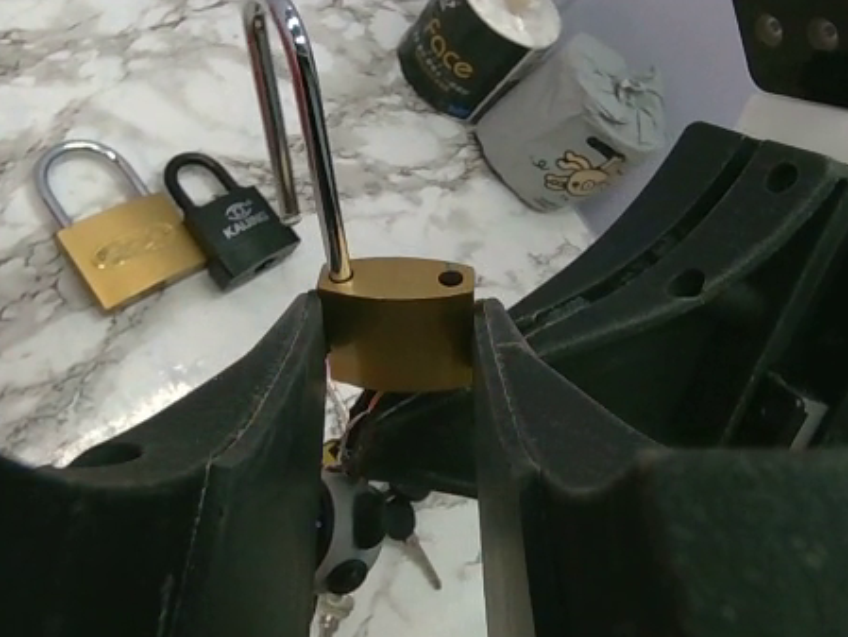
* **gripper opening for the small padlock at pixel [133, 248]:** 6 cm
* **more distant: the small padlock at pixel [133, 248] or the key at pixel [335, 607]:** the small padlock
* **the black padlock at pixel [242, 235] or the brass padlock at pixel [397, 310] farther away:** the black padlock
